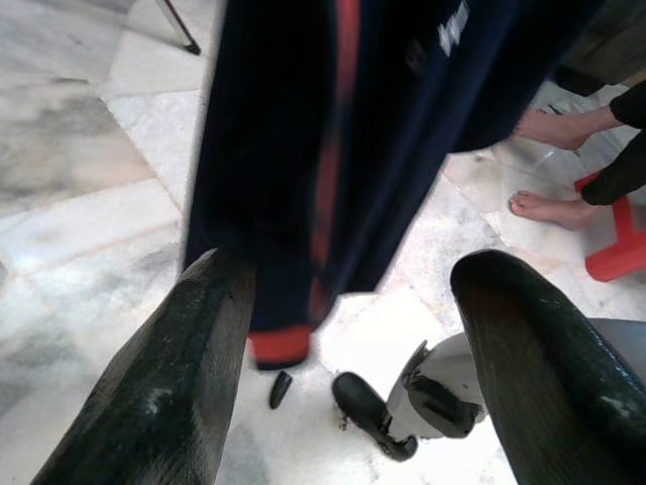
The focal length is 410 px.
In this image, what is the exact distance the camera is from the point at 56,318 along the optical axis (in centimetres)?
67.8

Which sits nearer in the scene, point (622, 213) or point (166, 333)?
point (166, 333)

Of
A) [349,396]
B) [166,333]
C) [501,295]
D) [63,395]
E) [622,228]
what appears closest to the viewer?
[166,333]

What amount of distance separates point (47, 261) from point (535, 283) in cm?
82.9

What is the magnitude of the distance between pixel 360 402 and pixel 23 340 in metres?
0.568

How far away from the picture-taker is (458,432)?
1.404 feet

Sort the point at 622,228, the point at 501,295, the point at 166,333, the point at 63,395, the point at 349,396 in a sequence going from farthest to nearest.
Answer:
the point at 622,228 > the point at 349,396 > the point at 63,395 > the point at 501,295 > the point at 166,333

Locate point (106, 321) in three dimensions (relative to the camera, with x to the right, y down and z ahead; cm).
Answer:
(-37.8, 13.2, 70.4)

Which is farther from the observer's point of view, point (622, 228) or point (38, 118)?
point (622, 228)

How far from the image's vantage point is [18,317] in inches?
26.03

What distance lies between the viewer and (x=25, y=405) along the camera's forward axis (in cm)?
61.2

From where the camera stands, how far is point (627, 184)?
950mm

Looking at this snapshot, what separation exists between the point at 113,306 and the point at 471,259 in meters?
0.752

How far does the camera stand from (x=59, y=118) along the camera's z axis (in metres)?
0.830

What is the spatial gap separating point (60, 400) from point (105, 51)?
2.431 ft

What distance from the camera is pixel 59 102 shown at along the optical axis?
84.2cm

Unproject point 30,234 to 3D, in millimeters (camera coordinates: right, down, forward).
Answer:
(-525, -19, 726)

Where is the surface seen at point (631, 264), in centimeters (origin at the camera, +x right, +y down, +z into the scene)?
(77.1, 4.8, 102.7)

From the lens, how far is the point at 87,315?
0.697 m

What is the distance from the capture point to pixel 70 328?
679 mm

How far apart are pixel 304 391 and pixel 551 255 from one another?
2.500ft

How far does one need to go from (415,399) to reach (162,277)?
0.534m

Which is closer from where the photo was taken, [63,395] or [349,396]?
[63,395]
